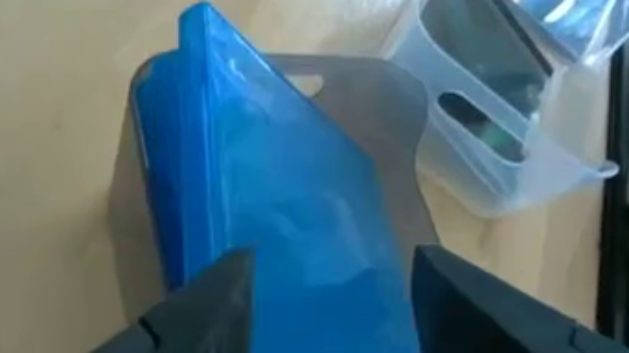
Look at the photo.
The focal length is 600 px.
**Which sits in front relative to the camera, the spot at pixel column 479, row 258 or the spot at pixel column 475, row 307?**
The spot at pixel column 475, row 307.

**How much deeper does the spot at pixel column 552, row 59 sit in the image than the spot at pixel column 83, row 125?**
About 0.219 m.

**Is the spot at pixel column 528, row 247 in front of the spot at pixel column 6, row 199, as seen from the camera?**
No.

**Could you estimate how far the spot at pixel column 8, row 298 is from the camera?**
About 0.230 m.

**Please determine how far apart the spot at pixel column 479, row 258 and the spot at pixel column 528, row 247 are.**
About 0.047 m.

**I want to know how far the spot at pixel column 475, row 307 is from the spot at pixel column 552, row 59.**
About 0.466 m.

